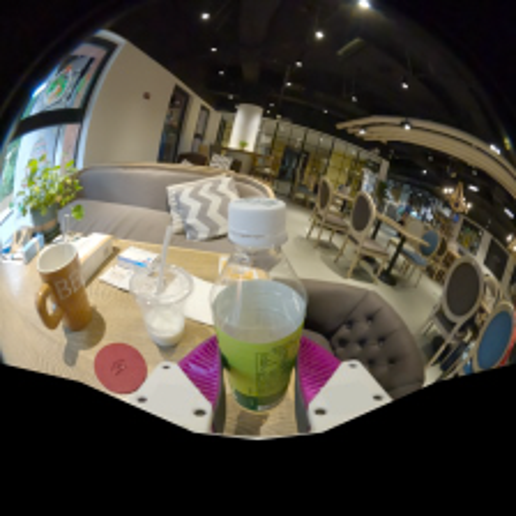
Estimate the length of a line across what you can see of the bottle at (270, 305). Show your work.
Actual size ~ 4.5 cm
Endpoints: (213, 305), (305, 305)
Size in pixels = 305 - 213 = 92 px
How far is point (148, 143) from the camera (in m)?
2.40
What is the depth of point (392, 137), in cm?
338.7
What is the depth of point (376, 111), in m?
2.78
